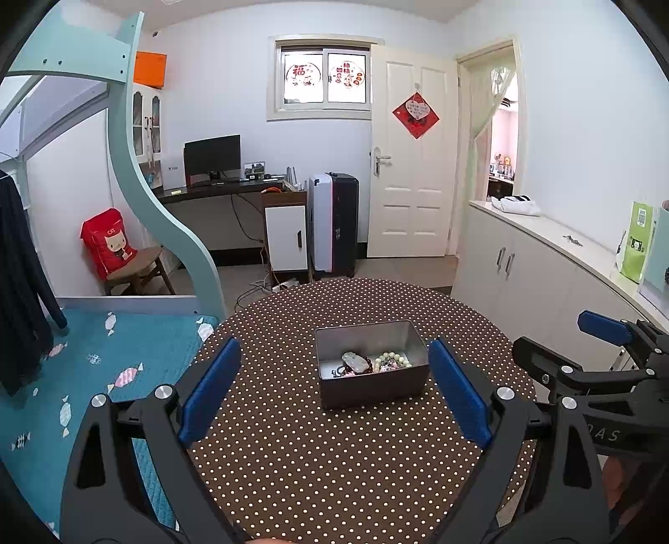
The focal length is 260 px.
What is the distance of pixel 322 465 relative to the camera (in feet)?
0.75

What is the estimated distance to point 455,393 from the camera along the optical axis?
8.4 cm

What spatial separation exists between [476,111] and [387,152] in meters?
1.01

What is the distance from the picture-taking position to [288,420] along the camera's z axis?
283mm

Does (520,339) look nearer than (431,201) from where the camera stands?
Yes

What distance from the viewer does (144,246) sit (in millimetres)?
1581

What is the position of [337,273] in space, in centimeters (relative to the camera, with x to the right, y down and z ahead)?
(2.4, 3.3, 204.5)

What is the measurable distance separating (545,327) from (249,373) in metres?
1.06

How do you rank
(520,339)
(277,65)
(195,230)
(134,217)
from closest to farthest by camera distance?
(520,339), (134,217), (277,65), (195,230)

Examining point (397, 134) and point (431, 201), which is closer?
point (397, 134)

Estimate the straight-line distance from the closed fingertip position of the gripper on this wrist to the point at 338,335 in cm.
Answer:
23.7

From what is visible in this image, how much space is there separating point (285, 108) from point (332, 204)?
1044 mm

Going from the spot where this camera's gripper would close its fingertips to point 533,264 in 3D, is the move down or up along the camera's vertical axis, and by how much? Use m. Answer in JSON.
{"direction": "up", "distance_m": 0.055}

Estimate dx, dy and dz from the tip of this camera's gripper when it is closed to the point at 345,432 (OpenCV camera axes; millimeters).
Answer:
(14, 164, 138)

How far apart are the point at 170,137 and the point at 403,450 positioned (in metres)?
2.53

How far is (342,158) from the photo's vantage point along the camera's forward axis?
2058 mm

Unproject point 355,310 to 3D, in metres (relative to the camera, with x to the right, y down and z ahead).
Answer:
(0.042, 0.080, 0.504)

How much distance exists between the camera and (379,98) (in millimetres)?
1763

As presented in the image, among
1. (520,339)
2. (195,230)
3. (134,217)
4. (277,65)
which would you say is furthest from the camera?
(195,230)

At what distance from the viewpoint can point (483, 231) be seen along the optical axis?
1.16m

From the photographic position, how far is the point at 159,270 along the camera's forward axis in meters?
1.55

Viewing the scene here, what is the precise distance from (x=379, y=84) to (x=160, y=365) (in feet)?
7.63

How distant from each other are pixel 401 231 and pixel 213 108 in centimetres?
203.5

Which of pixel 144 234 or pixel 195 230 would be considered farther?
pixel 195 230

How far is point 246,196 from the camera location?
2.11m

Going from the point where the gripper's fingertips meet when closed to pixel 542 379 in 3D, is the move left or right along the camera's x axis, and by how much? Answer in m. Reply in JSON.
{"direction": "right", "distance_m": 0.107}

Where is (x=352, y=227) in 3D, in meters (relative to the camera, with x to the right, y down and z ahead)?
(0.133, -0.315, 1.877)
